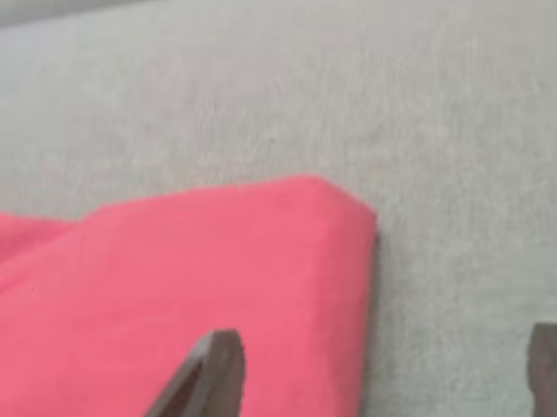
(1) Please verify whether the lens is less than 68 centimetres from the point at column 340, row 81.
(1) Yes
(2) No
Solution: 1
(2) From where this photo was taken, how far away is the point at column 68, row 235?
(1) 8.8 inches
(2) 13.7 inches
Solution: 1
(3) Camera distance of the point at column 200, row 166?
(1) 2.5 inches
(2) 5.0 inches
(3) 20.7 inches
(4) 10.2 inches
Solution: 4
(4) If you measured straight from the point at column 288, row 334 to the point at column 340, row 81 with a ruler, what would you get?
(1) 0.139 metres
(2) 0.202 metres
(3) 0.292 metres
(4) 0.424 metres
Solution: 1
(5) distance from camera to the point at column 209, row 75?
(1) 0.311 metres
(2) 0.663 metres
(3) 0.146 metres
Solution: 1
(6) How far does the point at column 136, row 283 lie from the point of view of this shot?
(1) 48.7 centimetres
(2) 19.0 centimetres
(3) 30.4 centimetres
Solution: 2
